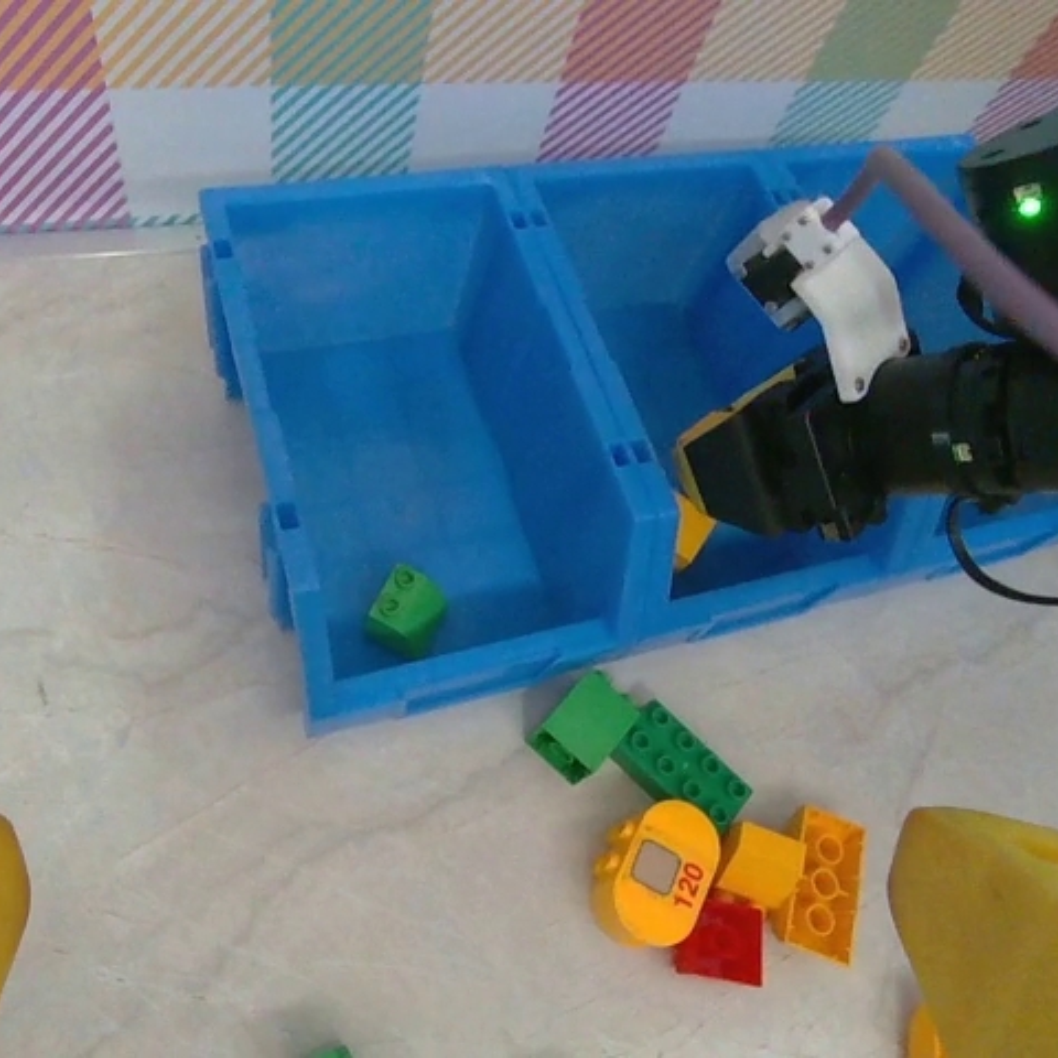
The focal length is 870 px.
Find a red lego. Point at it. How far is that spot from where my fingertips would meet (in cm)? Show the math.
Where the fingertips would meet: at (455, 859), depth ≈ 9.3 cm
Red lego: at (721, 948), depth ≈ 37.7 cm
Forward = object depth - fingertip depth = 37.7 - 9.3 = 28.4 cm
Right of the fingertips ≈ 11.9 cm
Down from the fingertips ≈ 14.8 cm
Total distance = √(forward² + right² + down²) = √(28.4² + 11.9² + 14.8²) = 34.2 cm
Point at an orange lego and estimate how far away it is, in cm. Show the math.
Position in the image: (816, 920)
Opposite edges: (809, 949), (833, 814)
Size in the image = √((833 - 809)² + (949 - 814)²) = 137 px
Real size ≈ 6.2 cm
Depth = focal length × real size / size in the image = 870 × 6.2 / 137 = 39.4 cm
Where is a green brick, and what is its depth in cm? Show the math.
Position in the image: (668, 761)
Opposite edges: (631, 727), (733, 820)
Size in the image = √((733 - 631)² + (820 - 727)²) = 138 px
Real size ≈ 6.3 cm
Depth = focal length × real size / size in the image = 870 × 6.3 / 138 = 39.7 cm
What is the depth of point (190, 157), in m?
0.508
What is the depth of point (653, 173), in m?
0.449
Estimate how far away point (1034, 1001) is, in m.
0.072
